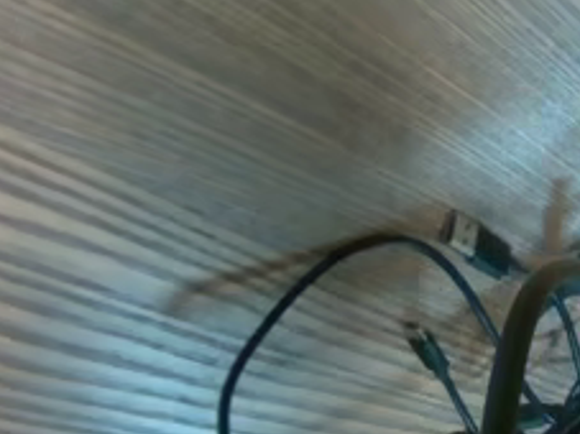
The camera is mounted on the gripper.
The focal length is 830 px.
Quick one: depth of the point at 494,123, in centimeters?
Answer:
Approximately 27.4 cm.
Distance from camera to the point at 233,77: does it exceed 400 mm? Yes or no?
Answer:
No.
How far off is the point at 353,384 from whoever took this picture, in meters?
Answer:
Approximately 0.319 m.
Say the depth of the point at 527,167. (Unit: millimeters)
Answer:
Approximately 292 mm.
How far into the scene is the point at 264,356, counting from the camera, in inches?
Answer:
Approximately 11.6 in.
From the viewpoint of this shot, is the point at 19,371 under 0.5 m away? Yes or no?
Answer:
Yes.
